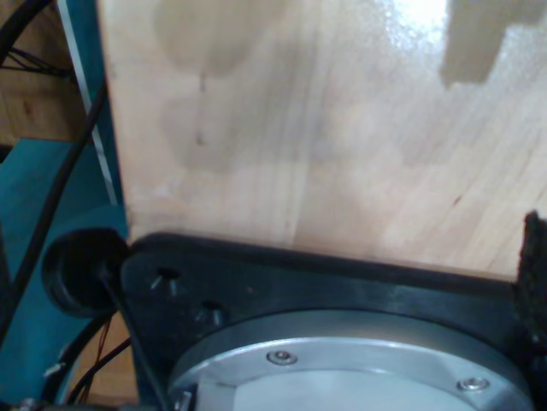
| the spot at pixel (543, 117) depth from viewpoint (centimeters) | 10.4 |
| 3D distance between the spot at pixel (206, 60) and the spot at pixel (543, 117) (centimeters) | 6.8 |
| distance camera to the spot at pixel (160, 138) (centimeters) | 11.6 |
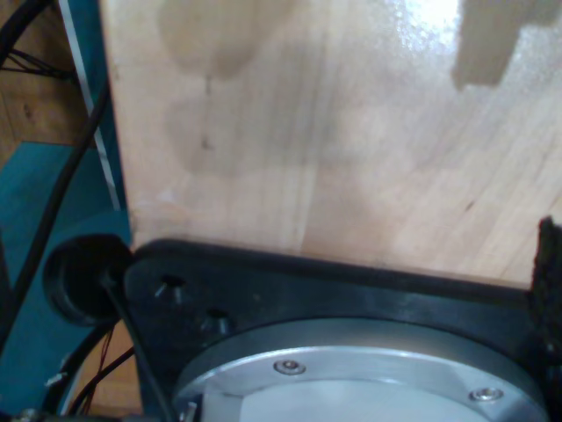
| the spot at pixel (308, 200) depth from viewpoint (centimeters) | 12.4 |
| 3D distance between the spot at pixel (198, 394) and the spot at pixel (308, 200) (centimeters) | 6.9 |
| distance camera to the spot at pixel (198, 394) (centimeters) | 15.4 |
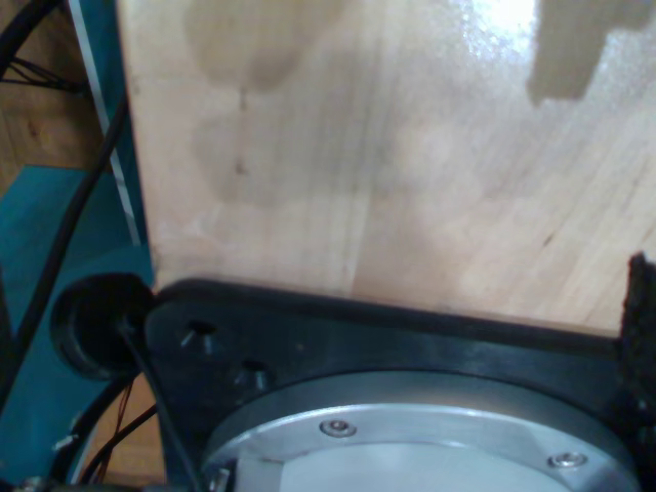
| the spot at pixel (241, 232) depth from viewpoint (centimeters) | 12.7 |
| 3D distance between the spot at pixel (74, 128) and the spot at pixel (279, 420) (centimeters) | 120.9 |
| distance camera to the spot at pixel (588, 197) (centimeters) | 11.3 |
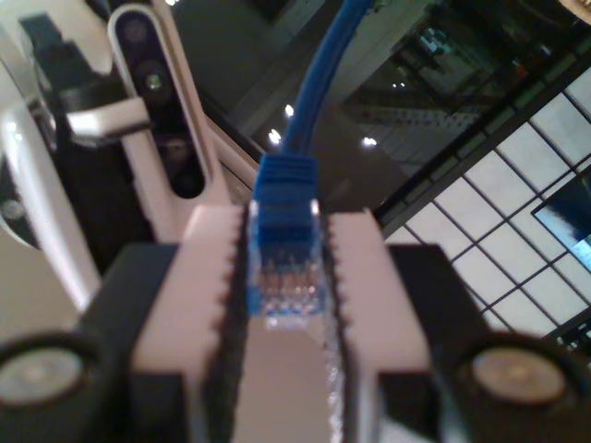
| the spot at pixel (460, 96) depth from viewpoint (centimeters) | 250.5 |
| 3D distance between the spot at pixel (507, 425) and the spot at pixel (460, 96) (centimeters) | 261.2 |
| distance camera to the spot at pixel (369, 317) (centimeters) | 8.5 |
